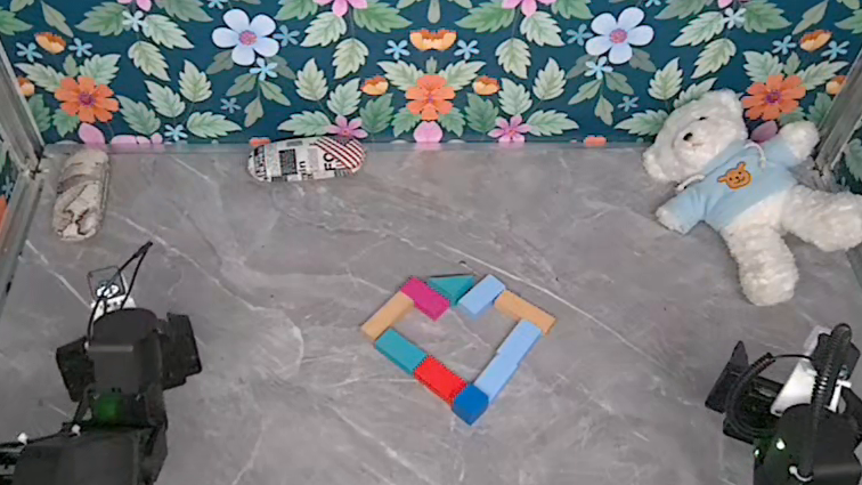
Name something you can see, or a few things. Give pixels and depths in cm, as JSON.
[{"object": "magenta rectangular block", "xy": [427, 299], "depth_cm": 105.0}, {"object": "teal rectangular block", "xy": [395, 344], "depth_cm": 101.7}, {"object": "white teddy bear blue shirt", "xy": [734, 178], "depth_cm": 107.2}]
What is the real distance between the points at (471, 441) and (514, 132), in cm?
49.6
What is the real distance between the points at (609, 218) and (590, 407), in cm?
29.5
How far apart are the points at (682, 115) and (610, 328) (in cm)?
32.6
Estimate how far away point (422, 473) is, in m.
0.92
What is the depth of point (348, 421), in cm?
95.8
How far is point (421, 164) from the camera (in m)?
1.21
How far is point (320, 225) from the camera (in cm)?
114.3
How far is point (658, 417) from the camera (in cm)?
97.0
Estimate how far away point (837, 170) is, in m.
1.25
